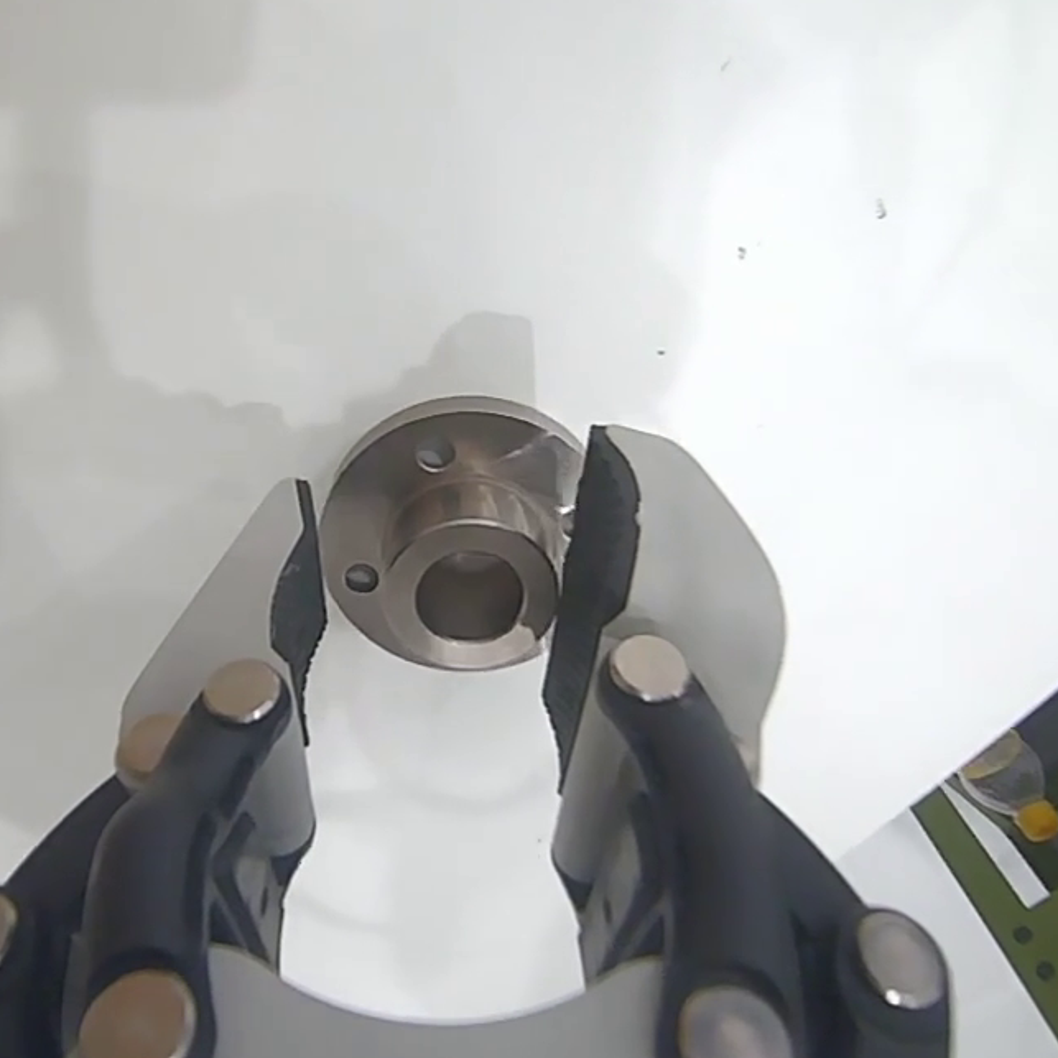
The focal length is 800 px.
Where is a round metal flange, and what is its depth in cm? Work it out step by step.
Pixel: (443, 514)
Opposite edges: (422, 664), (465, 399)
Size in the image = sqrt((465 - 422)**2 + (664 - 399)**2) = 268 px
Real size ~ 4.7 cm
Depth = focal length * real size / size in the image = 800 * 4.7 / 268 = 14.0 cm
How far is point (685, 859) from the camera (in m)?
0.069
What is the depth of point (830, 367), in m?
0.138
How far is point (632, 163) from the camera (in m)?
0.124
